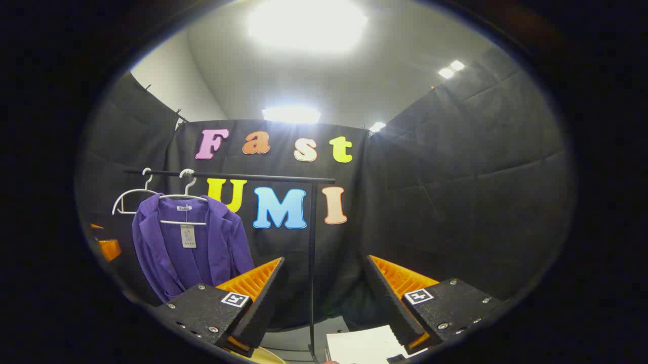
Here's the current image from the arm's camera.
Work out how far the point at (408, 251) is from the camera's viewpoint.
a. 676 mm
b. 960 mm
a

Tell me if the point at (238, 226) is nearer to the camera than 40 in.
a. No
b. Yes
b

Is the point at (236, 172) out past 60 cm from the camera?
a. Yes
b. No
a

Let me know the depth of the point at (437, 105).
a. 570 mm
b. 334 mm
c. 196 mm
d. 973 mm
a

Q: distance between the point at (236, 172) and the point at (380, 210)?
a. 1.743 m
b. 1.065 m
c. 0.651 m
b

